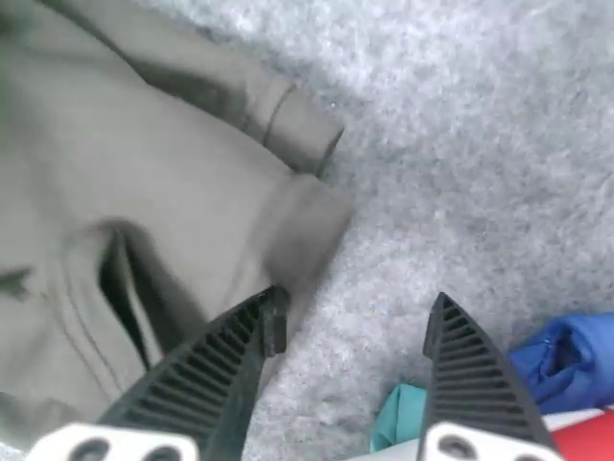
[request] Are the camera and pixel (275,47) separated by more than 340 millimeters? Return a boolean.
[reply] false
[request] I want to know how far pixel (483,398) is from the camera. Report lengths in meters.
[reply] 0.086 meters
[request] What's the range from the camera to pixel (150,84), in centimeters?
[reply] 13.8 centimeters
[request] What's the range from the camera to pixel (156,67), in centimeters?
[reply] 13.6 centimeters
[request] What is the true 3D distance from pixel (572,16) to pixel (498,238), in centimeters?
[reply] 7.7 centimeters
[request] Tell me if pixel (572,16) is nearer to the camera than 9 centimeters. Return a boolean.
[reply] false
